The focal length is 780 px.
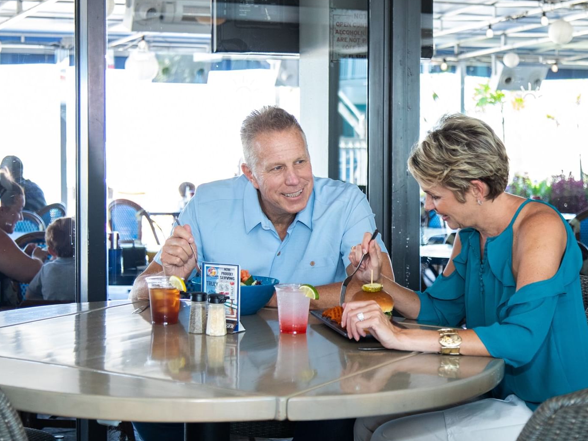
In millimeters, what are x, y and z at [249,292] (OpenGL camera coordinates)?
(-119, -190, -2071)

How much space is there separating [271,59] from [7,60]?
1.04m

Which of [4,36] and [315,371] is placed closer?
[315,371]

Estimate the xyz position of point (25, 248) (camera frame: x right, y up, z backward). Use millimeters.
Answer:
(-1052, -110, -3086)

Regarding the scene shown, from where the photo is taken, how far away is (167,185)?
317cm

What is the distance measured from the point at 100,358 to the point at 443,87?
2330mm

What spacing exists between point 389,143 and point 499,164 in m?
1.32

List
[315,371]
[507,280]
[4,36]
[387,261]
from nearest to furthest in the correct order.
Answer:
[315,371], [507,280], [387,261], [4,36]

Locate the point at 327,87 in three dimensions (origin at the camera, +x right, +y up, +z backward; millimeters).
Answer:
(142, 572, -3330)

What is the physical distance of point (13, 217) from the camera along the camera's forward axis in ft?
10.1

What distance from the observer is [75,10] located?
301 centimetres

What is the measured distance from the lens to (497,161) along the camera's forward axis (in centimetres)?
199

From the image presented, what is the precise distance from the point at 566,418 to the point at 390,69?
2346mm

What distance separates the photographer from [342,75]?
3.32 m

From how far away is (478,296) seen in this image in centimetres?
213

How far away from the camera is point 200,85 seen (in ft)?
10.5

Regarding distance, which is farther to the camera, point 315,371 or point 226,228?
point 226,228

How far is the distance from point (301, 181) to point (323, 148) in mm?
948

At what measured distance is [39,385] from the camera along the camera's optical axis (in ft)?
4.53

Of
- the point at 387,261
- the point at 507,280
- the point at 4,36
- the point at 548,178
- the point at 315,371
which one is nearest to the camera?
the point at 315,371

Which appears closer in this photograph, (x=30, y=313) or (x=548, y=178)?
(x=30, y=313)

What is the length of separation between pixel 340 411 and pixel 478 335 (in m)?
0.52

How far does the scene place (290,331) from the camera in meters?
1.89
